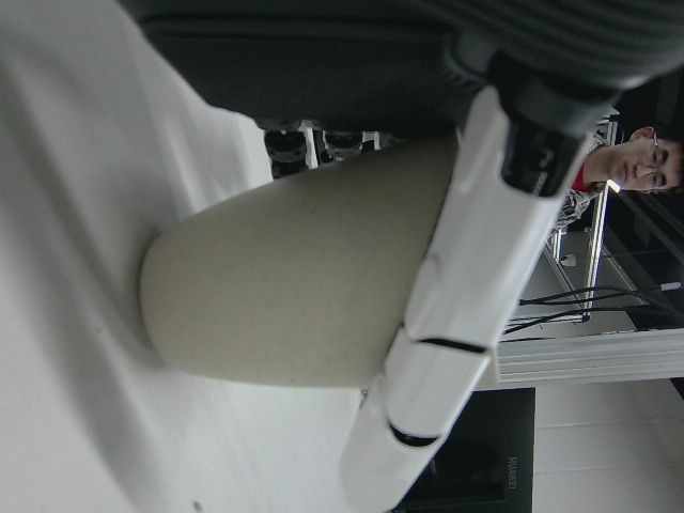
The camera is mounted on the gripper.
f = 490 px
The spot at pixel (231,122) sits 27.4 centimetres from the camera.
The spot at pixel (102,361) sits 14.0 centimetres from the camera.
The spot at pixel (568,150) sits 7.1 centimetres from the camera.
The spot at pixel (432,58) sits 7.8 centimetres from the camera.
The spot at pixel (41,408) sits 11.6 centimetres from the camera.
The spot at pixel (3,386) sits 10.6 centimetres from the camera.
